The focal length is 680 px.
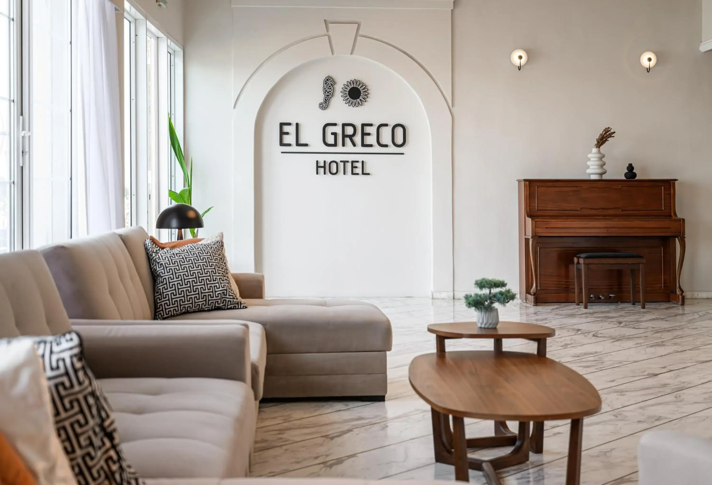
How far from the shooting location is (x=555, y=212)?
6426 mm

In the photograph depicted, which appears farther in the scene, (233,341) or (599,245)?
(599,245)

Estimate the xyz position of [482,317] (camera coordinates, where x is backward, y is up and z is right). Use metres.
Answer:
(-2.78, -0.31, 0.52)

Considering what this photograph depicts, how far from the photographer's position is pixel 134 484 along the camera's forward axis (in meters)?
1.19

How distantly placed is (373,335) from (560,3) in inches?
196

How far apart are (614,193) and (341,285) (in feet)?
9.22

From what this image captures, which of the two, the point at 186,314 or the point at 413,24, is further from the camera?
the point at 413,24

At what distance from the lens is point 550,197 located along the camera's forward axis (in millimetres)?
6434

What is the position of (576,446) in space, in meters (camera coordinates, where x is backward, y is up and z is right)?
(-2.01, -0.61, 0.65)

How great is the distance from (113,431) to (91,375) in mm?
103

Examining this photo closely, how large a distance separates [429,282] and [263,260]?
1.70 m

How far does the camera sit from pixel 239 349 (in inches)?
88.8

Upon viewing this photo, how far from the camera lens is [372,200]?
271 inches

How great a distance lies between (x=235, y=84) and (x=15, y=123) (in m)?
3.44

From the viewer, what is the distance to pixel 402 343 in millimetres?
4656

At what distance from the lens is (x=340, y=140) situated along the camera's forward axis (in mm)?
6832

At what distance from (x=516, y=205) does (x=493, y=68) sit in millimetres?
1390

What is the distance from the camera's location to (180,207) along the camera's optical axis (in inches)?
169

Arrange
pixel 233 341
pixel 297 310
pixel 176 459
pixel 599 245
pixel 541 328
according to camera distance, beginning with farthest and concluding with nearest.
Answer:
1. pixel 599 245
2. pixel 297 310
3. pixel 541 328
4. pixel 233 341
5. pixel 176 459

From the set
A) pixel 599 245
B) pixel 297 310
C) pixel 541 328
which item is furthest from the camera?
pixel 599 245

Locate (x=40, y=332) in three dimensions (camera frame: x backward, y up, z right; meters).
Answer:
(-1.84, -0.24, -0.86)

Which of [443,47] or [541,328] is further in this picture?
[443,47]

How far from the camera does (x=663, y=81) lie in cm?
685
